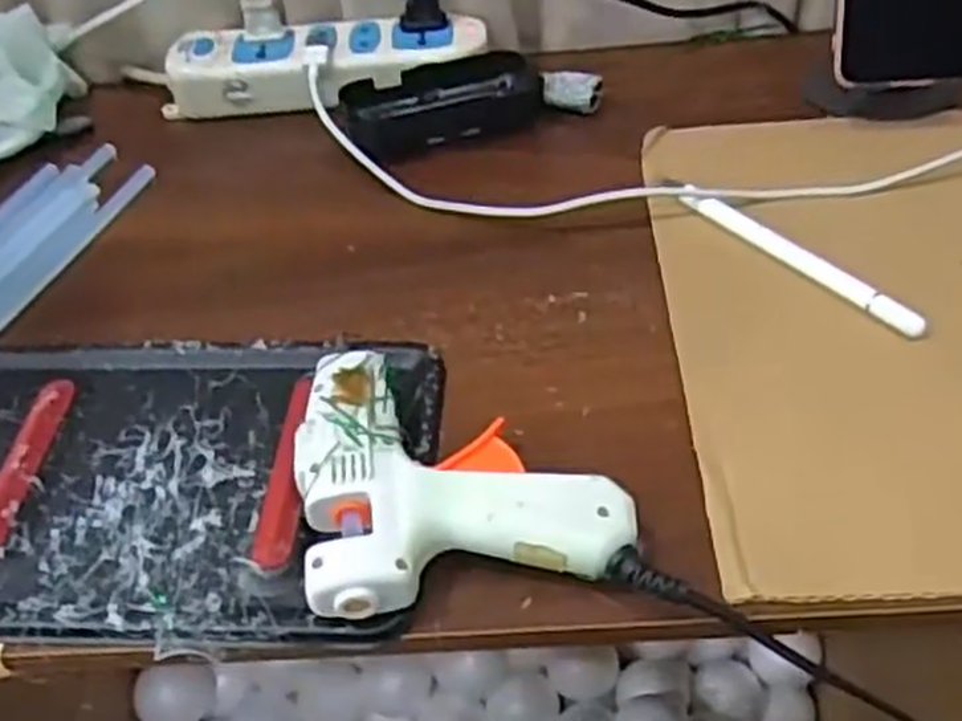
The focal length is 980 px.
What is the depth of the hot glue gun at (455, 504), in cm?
36.2
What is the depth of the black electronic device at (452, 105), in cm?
55.5
